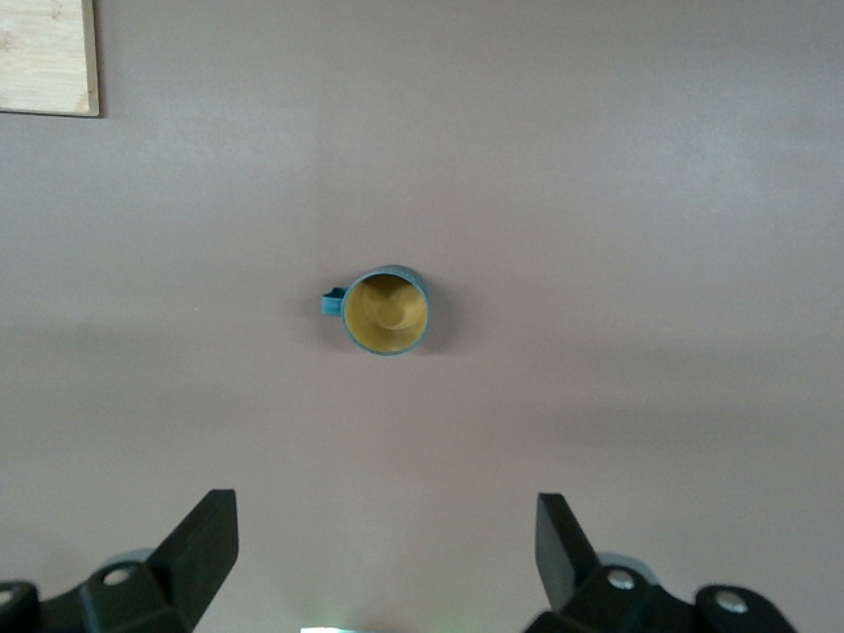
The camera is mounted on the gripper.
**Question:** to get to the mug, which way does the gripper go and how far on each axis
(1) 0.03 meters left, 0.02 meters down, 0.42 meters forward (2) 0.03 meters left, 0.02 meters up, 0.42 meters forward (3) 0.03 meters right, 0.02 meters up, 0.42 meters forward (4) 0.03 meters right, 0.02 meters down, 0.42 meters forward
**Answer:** 2

